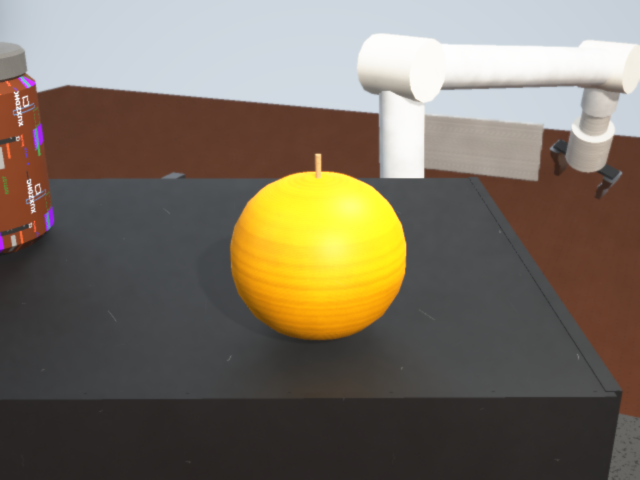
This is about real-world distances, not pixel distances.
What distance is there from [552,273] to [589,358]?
2596 mm

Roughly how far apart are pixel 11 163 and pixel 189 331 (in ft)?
0.505

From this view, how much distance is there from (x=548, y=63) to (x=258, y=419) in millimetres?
747

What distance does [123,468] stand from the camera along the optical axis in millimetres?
318

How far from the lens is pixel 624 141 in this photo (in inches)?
181.94

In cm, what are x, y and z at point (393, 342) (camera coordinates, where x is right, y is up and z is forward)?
(3.3, -4.6, 34.8)

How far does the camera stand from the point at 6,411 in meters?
0.307

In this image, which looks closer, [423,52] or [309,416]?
[309,416]

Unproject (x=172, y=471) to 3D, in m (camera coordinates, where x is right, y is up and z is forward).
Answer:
(-0.060, -0.095, 0.318)

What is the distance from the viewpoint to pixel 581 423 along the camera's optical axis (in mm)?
312

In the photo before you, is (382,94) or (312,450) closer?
(312,450)

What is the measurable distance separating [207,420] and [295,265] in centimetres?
7.1

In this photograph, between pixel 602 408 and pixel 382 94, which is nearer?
pixel 602 408

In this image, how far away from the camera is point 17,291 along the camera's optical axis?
1.304 ft

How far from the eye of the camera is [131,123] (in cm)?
505.8

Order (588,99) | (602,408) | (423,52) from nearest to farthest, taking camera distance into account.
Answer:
(602,408)
(423,52)
(588,99)

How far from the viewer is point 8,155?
1.390ft

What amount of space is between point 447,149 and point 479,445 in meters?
3.771

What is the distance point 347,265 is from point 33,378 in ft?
0.451

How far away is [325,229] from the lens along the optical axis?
0.311m

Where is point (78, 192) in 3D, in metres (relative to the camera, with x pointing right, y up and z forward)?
(-0.171, 0.034, 0.550)

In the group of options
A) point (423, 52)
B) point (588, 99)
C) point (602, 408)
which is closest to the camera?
point (602, 408)

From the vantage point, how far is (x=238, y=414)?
30.9 centimetres
